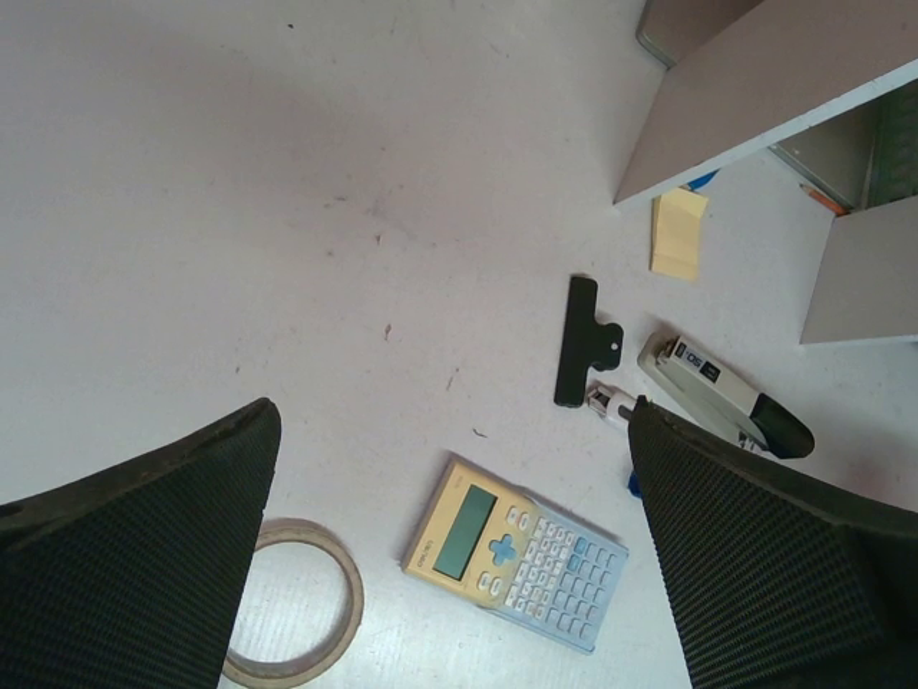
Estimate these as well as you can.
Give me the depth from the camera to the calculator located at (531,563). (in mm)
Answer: 389 millimetres
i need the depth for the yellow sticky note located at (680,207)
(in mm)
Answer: 481 millimetres
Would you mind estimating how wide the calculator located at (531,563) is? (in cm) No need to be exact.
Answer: 8 centimetres
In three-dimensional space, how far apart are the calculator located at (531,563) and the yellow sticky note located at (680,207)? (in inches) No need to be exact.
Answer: 12 inches
